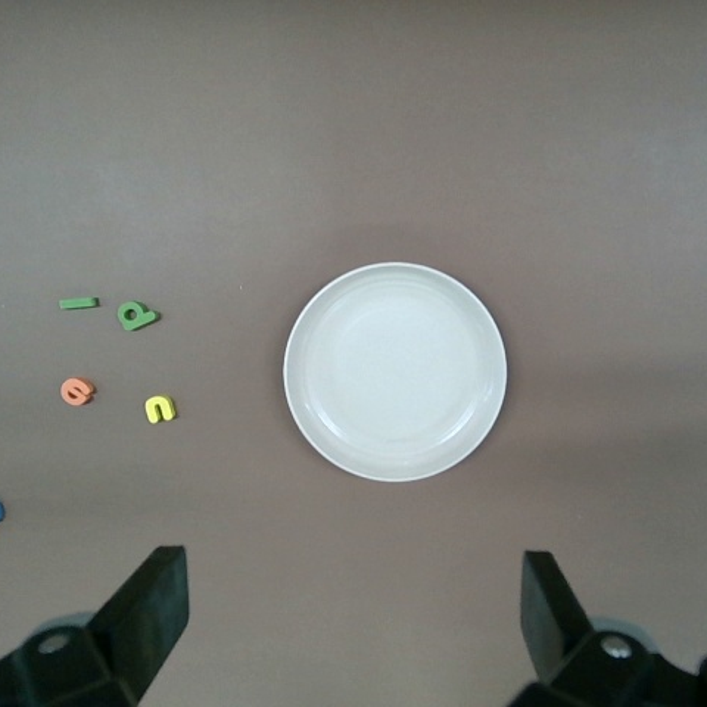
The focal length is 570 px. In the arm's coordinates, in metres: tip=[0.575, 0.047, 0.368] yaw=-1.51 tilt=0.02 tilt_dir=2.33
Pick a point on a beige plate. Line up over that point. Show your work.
Beige plate: at (395, 371)
Where the gripper would land: (387, 369)
Offset right in the image ≈ 0.007 m
Offset up in the image ≈ -0.001 m
Image right, in the arm's axes = (cos(yaw), sin(yaw)) = (cos(-1.51), sin(-1.51)) = (0.061, -0.998)
Image up, in the arm's axes = (-sin(yaw), cos(yaw)) = (0.998, 0.061)
Move = offset right · image right + offset up · image up = 0.007 · (0.061, -0.998) + (-0.001) · (0.998, 0.061) = (-0.001, -0.007) m
Target = tip + move = (0.575, 0.047) + (-0.001, -0.007) = (0.574, 0.040) m
Length of the move = √((-0.001)² + (-0.007)²) = 0.007 m
Already lined up (within 0.02 m)? 0.007 < 0.02, so yes
